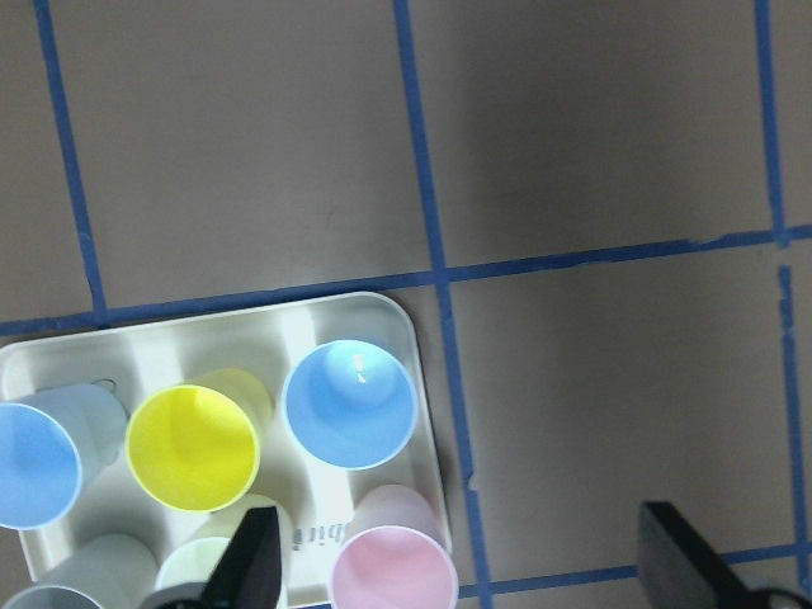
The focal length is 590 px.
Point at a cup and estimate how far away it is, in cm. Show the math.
Pixel: (43, 466)
Edge pixels: (63, 387), (63, 514)
Size in pixels = 514 - 387 = 127 px
Actual size ≈ 8.1 cm
Depth = focal length * actual size / size in pixels = 590 * 8.1 / 127 = 37.6 cm
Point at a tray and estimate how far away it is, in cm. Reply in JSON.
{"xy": [136, 360], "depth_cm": 42.1}
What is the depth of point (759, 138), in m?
0.403
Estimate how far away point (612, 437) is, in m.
0.435
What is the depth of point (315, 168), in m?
0.407
